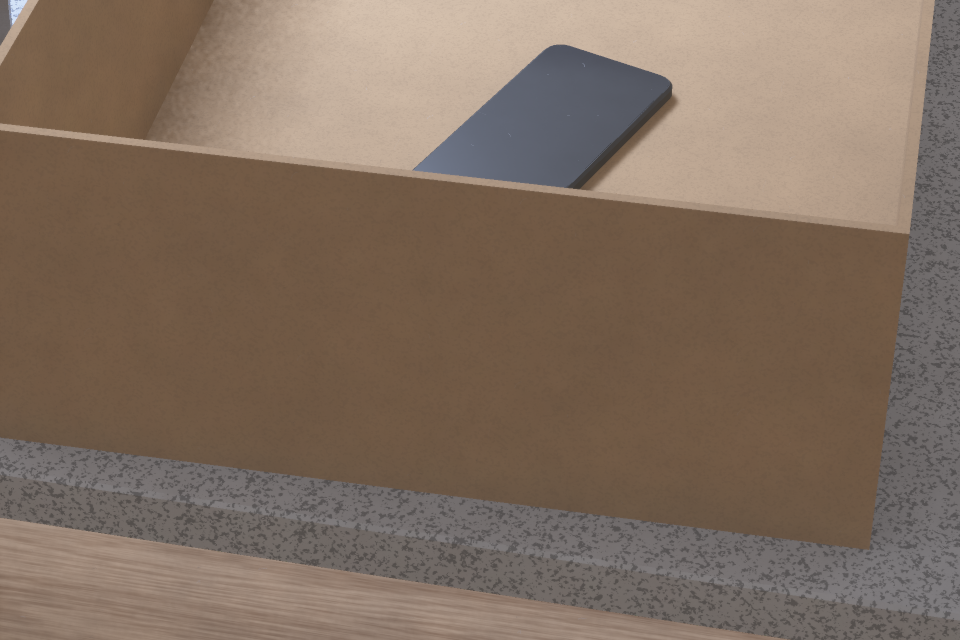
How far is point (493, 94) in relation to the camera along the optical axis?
1.536 meters

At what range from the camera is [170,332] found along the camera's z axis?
1252 mm

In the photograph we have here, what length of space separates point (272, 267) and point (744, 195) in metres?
0.333

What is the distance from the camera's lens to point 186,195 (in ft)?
3.956

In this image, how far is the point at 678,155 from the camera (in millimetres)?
1492

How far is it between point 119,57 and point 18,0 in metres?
0.204

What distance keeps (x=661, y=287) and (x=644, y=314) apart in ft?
0.054

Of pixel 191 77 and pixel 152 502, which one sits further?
pixel 191 77

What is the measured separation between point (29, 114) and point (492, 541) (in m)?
0.284

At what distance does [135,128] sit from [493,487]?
0.324 m

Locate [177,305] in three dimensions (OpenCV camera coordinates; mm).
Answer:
(-131, -6, 1242)

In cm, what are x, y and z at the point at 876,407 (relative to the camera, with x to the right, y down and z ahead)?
(16.7, 3.7, 120.7)

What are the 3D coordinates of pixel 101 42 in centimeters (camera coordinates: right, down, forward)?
(-18.4, -13.5, 139.5)

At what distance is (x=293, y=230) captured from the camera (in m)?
1.207

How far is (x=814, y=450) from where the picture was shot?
1227 mm

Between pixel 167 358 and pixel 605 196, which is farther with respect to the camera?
pixel 167 358

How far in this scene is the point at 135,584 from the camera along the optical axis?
2.320 meters

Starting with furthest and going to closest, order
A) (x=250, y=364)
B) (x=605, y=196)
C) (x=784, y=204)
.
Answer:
(x=784, y=204)
(x=250, y=364)
(x=605, y=196)

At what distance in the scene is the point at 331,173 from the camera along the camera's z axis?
1185mm

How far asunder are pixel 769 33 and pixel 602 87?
0.118 meters

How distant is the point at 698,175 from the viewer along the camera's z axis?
58.16 inches

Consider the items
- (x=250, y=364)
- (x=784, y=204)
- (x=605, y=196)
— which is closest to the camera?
(x=605, y=196)
